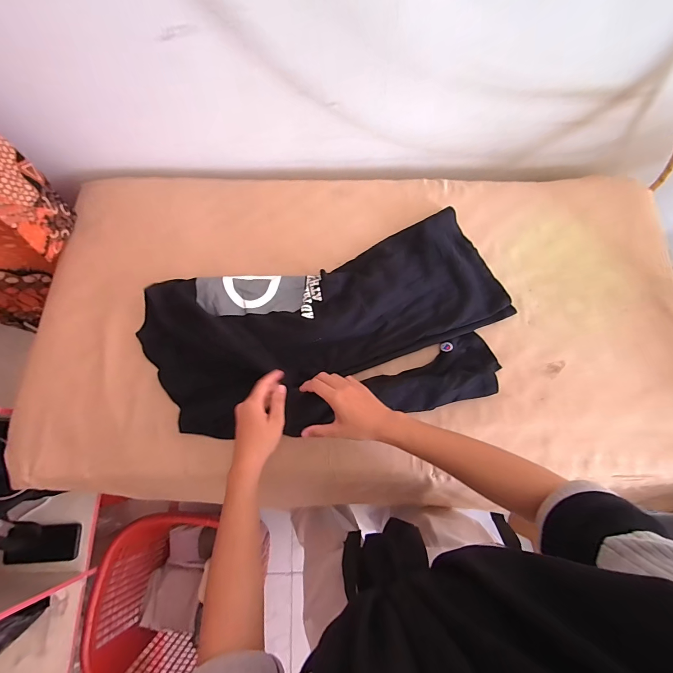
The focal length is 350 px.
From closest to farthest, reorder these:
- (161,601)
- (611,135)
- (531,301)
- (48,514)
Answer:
(531,301) → (611,135) → (48,514) → (161,601)

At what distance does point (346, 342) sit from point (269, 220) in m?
0.308

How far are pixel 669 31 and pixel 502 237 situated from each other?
0.361 metres

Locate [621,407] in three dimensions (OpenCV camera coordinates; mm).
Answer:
(482, 122, 577)

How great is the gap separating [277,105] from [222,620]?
2.502ft

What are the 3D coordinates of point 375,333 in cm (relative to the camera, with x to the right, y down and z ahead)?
(6.9, -0.4, 61.9)

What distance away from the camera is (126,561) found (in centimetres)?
102.7

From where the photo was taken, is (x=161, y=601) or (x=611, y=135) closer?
(x=611, y=135)

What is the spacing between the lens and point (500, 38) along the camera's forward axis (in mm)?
542

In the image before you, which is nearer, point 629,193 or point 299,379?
point 299,379

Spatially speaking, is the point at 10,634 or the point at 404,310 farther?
the point at 10,634

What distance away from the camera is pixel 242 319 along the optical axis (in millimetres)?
606

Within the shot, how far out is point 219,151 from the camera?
27.76 inches

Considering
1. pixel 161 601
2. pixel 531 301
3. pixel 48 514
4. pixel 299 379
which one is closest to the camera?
pixel 299 379

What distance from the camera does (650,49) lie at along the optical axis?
1.867ft

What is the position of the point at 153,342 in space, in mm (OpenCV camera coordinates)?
(-318, 12, 602)

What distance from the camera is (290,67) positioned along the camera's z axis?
1.911ft

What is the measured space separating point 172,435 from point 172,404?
52 mm

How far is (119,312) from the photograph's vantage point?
24.68 inches

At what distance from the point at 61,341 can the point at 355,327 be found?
20.36 inches

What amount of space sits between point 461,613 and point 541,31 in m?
0.750

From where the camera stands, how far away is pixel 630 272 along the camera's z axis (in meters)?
0.659

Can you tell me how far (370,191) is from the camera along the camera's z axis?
28.71 inches
